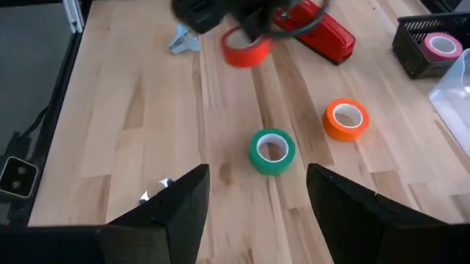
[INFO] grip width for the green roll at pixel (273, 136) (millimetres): 61
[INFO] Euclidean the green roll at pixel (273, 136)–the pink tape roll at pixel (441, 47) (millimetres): 369
